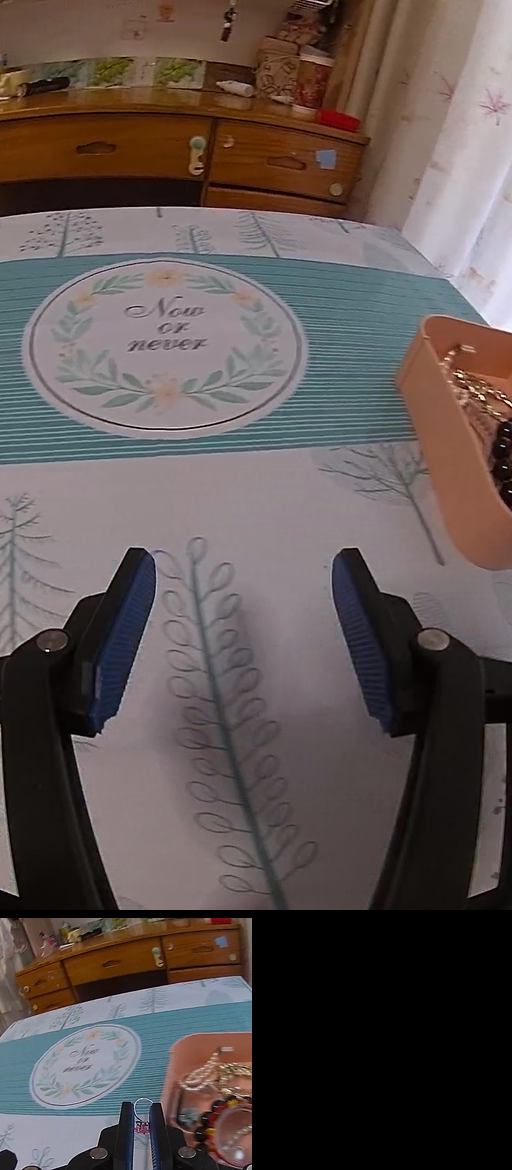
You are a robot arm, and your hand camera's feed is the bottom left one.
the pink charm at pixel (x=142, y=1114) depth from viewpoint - 0.24m
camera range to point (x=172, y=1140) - 0.08m
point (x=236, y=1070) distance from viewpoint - 0.23m
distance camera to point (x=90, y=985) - 1.08m
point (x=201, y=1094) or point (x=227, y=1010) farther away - Point (x=227, y=1010)
